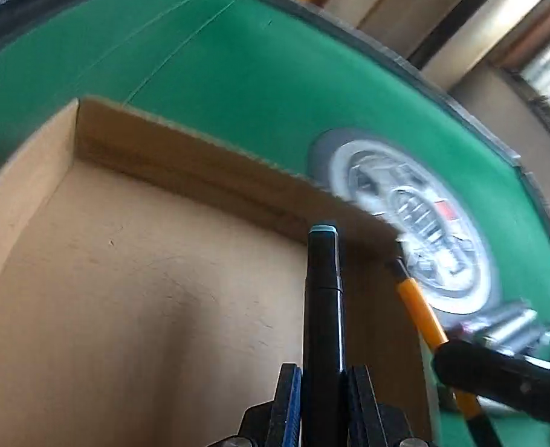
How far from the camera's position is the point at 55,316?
124 mm

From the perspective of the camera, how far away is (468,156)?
1.713 ft

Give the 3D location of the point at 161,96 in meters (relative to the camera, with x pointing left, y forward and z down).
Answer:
(0.082, 0.248, -0.092)

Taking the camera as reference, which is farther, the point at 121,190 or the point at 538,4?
the point at 538,4

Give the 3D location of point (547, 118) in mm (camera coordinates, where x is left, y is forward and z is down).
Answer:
(-1289, 1407, -572)

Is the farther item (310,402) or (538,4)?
(538,4)

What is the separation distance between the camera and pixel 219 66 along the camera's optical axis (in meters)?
0.313

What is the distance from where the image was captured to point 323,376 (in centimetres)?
10.5

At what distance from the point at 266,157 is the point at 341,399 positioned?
7.34 inches

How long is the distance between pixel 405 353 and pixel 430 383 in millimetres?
21

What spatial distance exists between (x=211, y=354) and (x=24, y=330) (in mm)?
79

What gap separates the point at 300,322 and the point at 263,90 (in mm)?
222

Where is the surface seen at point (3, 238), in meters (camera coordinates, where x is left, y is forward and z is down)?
(0.110, 0.121, 0.001)

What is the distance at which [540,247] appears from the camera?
477 mm

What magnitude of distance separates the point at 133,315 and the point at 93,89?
0.168m

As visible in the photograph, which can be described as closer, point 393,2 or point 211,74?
point 211,74

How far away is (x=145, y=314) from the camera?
0.470 ft

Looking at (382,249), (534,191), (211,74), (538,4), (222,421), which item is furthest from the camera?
(538,4)

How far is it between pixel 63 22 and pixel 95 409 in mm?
318

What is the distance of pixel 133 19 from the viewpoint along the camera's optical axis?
0.310m

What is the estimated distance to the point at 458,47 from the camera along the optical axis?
172.3 centimetres

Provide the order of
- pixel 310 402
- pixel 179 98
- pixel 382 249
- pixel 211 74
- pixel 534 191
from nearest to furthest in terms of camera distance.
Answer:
pixel 310 402, pixel 382 249, pixel 179 98, pixel 211 74, pixel 534 191

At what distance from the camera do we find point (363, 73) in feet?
1.649
